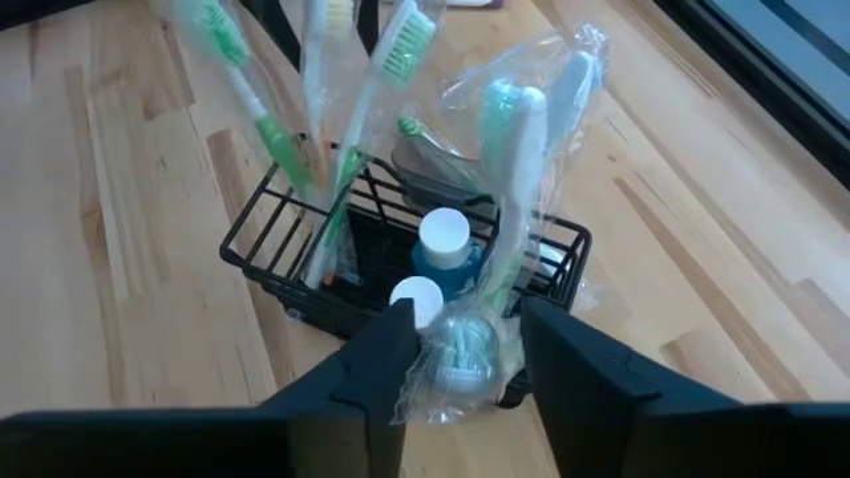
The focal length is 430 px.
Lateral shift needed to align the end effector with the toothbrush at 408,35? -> left 0.8 in
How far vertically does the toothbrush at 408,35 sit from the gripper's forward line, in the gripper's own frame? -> up 2.8 in
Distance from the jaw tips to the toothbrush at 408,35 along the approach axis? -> approx. 3.1 in
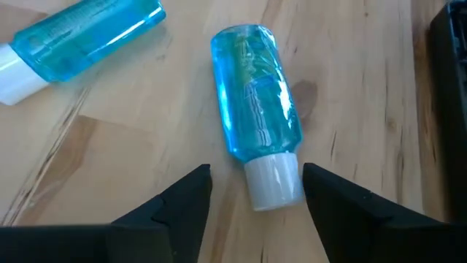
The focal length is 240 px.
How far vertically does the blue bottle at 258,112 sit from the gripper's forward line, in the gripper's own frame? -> up 1.1 in
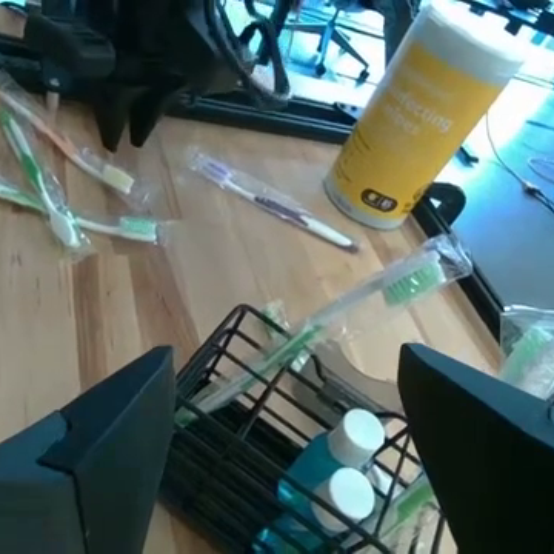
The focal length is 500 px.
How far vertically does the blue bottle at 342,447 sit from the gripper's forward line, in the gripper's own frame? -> down 4.2 in
